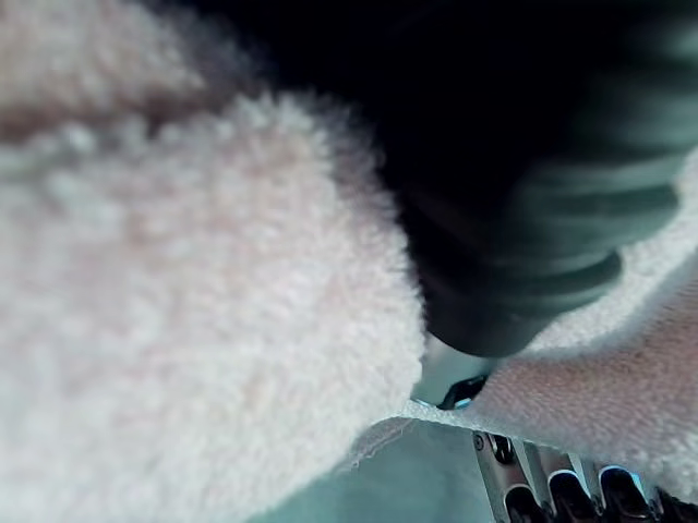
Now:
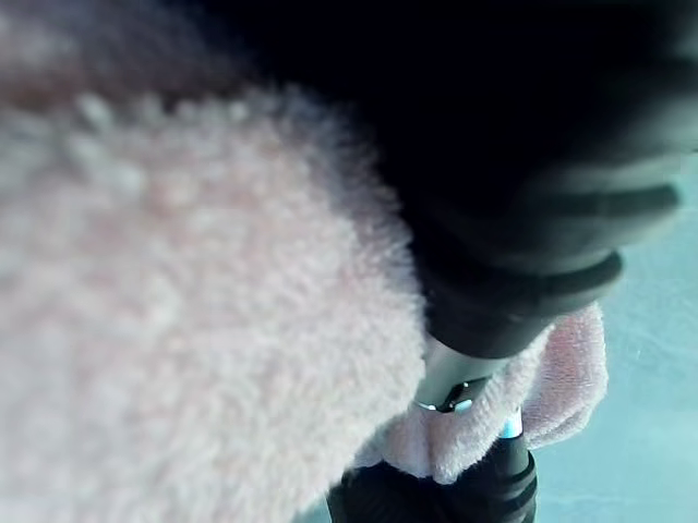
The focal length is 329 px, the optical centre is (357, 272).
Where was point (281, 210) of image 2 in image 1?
moved
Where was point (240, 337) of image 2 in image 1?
moved
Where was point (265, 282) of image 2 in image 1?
moved
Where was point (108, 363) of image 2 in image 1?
moved
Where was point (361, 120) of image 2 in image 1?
moved
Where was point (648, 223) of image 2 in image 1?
moved
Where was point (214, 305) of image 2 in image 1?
moved
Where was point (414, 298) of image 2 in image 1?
moved
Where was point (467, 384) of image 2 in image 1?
on the gripper
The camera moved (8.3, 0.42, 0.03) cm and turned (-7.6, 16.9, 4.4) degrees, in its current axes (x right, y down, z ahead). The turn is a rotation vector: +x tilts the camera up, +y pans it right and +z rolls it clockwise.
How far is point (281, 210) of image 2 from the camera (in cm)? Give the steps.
In image 1: it moved, so can't triangulate
Depth by eye ≈ 6.2 cm
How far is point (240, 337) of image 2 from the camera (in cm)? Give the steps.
In image 1: it moved, so can't triangulate
Depth by eye ≈ 5.9 cm
